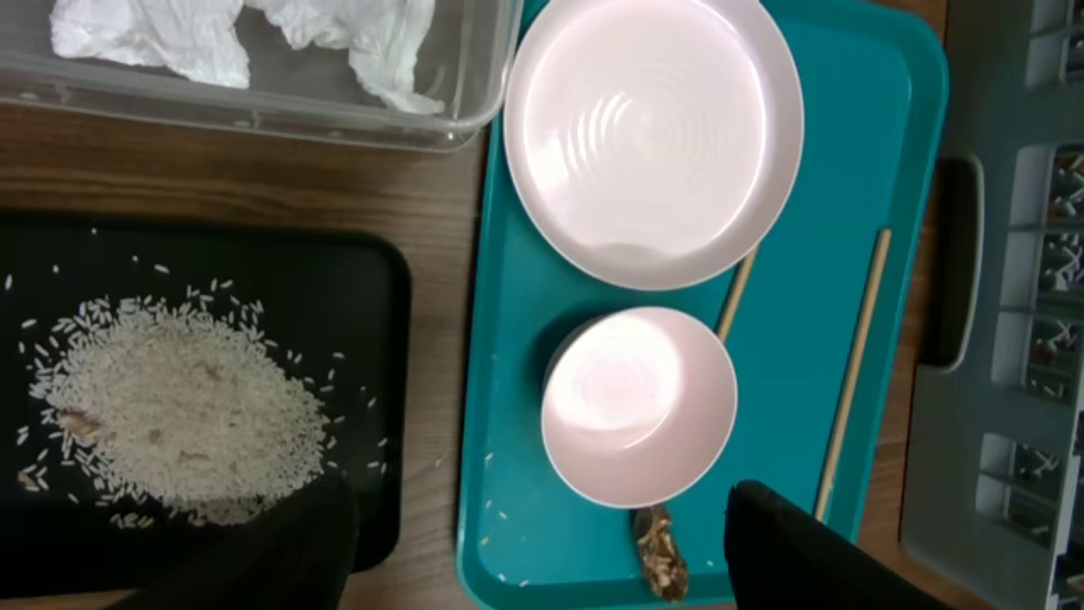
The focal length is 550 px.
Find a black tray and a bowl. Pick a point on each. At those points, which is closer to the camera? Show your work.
Black tray: at (329, 278), depth ≈ 30.6 cm
Bowl: at (641, 382), depth ≈ 35.7 cm
Compare the depths: 30.6 < 35.7
Closer: black tray
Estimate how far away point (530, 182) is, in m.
0.314
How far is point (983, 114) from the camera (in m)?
0.363
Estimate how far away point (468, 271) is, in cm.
32.7
